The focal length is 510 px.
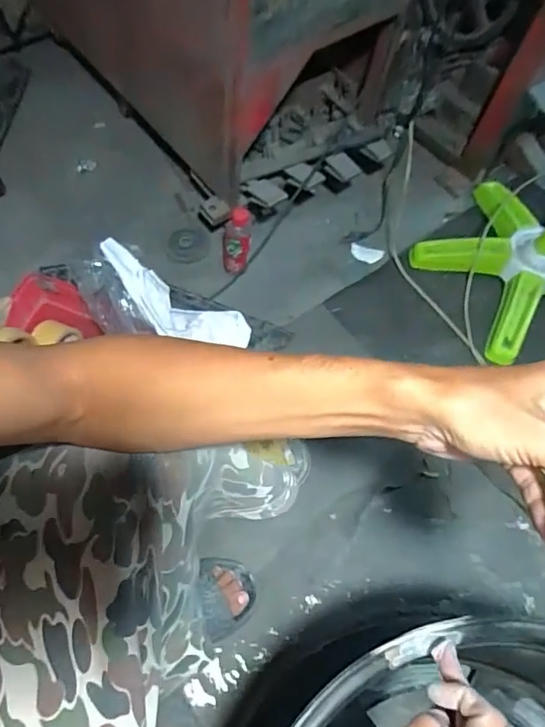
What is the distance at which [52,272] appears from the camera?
0.849 metres

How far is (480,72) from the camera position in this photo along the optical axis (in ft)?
4.095

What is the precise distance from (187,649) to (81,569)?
0.176 meters

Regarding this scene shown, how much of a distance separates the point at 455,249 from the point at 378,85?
379 mm

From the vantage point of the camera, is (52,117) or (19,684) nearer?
(19,684)

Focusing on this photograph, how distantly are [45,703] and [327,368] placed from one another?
304 millimetres

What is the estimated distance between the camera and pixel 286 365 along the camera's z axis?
0.322 m

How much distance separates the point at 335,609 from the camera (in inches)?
29.89

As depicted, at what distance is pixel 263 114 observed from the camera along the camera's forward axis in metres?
0.906

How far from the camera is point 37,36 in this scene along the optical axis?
1.386 m

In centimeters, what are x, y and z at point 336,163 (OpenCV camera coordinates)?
(12.1, -38.7, 107.4)

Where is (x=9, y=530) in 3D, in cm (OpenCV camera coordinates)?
(-21.0, 13.6, 37.5)

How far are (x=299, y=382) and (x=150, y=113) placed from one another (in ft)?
3.211

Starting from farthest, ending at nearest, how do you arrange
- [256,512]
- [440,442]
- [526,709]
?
[526,709] > [256,512] > [440,442]

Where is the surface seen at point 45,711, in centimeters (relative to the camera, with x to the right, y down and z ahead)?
(-15.9, 24.6, 32.0)

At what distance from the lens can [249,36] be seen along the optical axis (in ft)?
2.553

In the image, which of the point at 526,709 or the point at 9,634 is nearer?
the point at 9,634

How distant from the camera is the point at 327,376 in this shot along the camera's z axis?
318 millimetres

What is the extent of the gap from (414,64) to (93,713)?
4.487 feet

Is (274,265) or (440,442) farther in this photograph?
(274,265)

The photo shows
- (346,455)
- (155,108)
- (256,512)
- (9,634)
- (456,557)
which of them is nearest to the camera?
(9,634)

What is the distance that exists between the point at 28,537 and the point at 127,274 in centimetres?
43.2

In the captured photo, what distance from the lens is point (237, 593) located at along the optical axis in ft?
2.382
